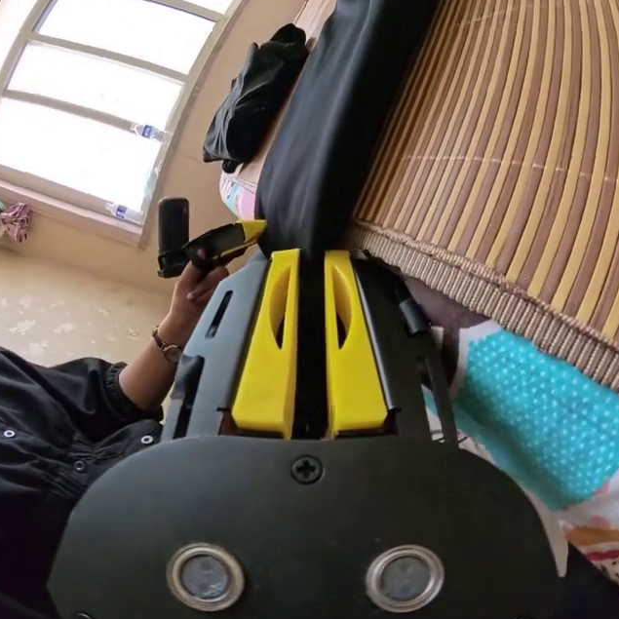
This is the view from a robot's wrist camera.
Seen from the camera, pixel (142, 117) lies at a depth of 104.2 cm.
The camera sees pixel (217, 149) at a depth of 50.6 cm.
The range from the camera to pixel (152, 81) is 96.7 cm.
